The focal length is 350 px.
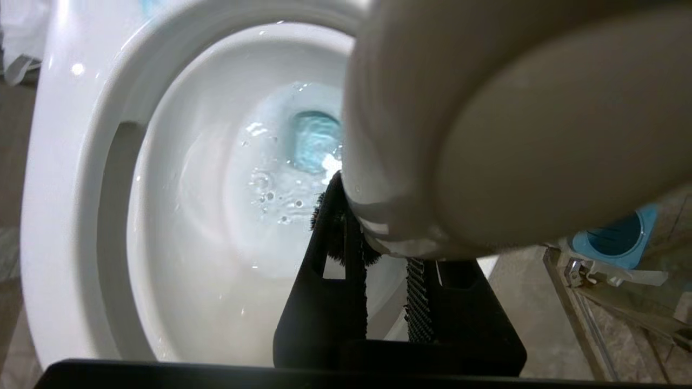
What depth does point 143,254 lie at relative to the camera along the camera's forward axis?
352 millimetres

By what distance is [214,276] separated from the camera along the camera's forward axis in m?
0.408

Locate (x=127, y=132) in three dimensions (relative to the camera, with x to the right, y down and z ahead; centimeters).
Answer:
(-19.9, -5.5, 31.5)

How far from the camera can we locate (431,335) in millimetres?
77

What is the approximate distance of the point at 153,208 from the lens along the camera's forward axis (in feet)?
1.186

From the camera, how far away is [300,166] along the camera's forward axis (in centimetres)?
45.9

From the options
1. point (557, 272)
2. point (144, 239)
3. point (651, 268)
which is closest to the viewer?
point (144, 239)

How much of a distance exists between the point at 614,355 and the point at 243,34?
837 mm

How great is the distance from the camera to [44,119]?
0.269 metres

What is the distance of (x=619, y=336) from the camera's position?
66.5 cm

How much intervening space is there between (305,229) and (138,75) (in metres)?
0.247

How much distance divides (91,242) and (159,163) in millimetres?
100

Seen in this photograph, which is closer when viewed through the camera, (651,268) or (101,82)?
(101,82)

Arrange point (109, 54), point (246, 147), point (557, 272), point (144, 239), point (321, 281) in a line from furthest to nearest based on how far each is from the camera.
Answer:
point (557, 272) > point (246, 147) > point (144, 239) > point (109, 54) > point (321, 281)

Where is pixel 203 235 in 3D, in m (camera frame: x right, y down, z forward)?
(-0.169, 0.050, 0.410)

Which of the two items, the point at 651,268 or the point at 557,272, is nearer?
the point at 651,268

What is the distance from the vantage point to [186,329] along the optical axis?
37.0cm

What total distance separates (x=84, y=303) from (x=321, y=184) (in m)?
0.272

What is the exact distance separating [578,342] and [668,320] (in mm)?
273

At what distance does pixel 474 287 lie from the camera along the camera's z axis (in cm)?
8.6

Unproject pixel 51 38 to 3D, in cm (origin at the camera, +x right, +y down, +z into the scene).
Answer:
(-22.6, -11.7, 26.6)

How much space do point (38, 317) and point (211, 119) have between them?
0.232 m

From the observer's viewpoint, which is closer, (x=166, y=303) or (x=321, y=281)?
(x=321, y=281)
